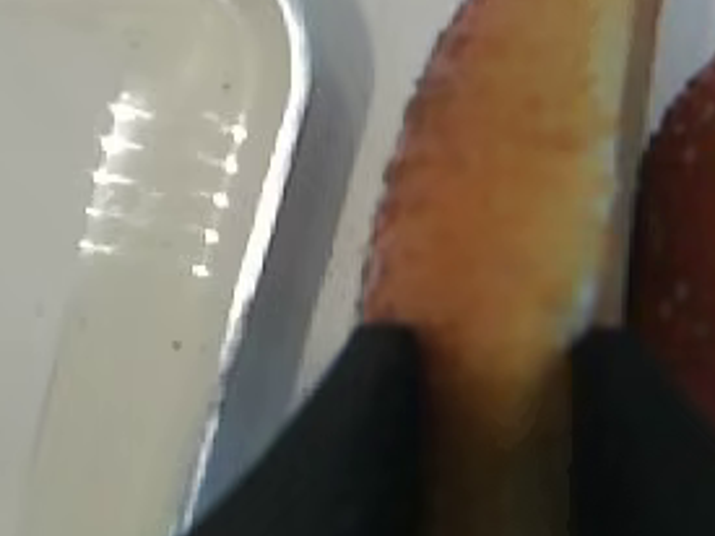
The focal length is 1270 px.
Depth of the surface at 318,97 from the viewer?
It's 0.212 meters away.
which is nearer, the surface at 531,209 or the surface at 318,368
That's the surface at 531,209.
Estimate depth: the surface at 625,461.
It's roughly 0.092 meters from the lens.
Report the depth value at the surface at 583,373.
Looks like 0.108 meters.
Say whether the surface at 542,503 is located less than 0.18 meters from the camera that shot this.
yep
